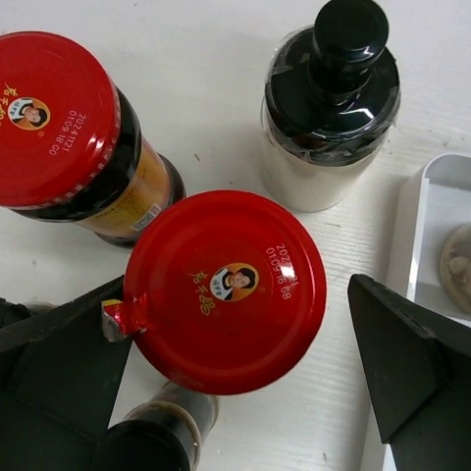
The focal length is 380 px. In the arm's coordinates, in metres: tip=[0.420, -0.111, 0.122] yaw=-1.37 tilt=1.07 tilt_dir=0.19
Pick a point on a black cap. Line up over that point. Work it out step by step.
Black cap: pixel (351, 28)
Spot straight below the gripper: (243, 283)
Gap right in the image ≈ 0.037 m
Gap up in the image ≈ 0.080 m
Image right, in the arm's axes = (cos(yaw), sin(yaw)) = (cos(-1.37), sin(-1.37)) = (0.199, -0.980)
Image up, in the arm's axes = (-sin(yaw), cos(yaw)) = (0.980, 0.199)
Move = gap right · image right + gap up · image up = 0.037 · (0.199, -0.980) + 0.080 · (0.980, 0.199) = (0.086, -0.020) m
Goal = tip + move = (0.420, -0.111) + (0.086, -0.020) = (0.506, -0.131) m
Length of the move = √(0.086² + (-0.020)²) = 0.088 m
Lined up already (within 0.02 m)? 0.088 ≥ 0.02, so no
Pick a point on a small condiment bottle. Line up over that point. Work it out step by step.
Small condiment bottle: pixel (161, 436)
Spot straight below the gripper: (243, 283)
Gap right in the image ≈ -0.031 m
Gap up in the image ≈ -0.058 m
Image right, in the arm's axes = (cos(yaw), sin(yaw)) = (cos(-1.37), sin(-1.37)) = (0.199, -0.980)
Image up, in the arm's axes = (-sin(yaw), cos(yaw)) = (0.980, 0.199)
Move = gap right · image right + gap up · image up = -0.031 · (0.199, -0.980) + (-0.058) · (0.980, 0.199) = (-0.063, 0.019) m
Goal = tip + move = (0.420, -0.111) + (-0.063, 0.019) = (0.357, -0.092) m
Length of the move = √((-0.063)² + 0.019²) = 0.066 m
Lined up already (within 0.02 m)? 0.066 ≥ 0.02, so no
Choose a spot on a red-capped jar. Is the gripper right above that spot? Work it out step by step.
Red-capped jar: pixel (48, 144)
Spot straight below the gripper: (243, 283)
Gap right in the image ≈ -0.066 m
Gap up in the image ≈ 0.045 m
Image right, in the arm's axes = (cos(yaw), sin(yaw)) = (cos(-1.37), sin(-1.37)) = (0.199, -0.980)
Image up, in the arm's axes = (-sin(yaw), cos(yaw)) = (0.980, 0.199)
Move = gap right · image right + gap up · image up = -0.066 · (0.199, -0.980) + 0.045 · (0.980, 0.199) = (0.031, 0.074) m
Goal = tip + move = (0.420, -0.111) + (0.031, 0.074) = (0.451, -0.037) m
Length of the move = √(0.031² + 0.074²) = 0.080 m
Lined up (within 0.02 m)? 0.080 ≥ 0.02, so no
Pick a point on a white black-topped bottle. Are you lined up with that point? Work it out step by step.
White black-topped bottle: pixel (332, 102)
Spot straight below the gripper: (243, 283)
Gap right in the image ≈ 0.036 m
Gap up in the image ≈ 0.070 m
Image right, in the arm's axes = (cos(yaw), sin(yaw)) = (cos(-1.37), sin(-1.37)) = (0.199, -0.980)
Image up, in the arm's axes = (-sin(yaw), cos(yaw)) = (0.980, 0.199)
Move = gap right · image right + gap up · image up = 0.036 · (0.199, -0.980) + 0.070 · (0.980, 0.199) = (0.076, -0.021) m
Goal = tip + move = (0.420, -0.111) + (0.076, -0.021) = (0.496, -0.132) m
Length of the move = √(0.076² + (-0.021)²) = 0.079 m
Lined up (within 0.02 m)? 0.079 ≥ 0.02, so no
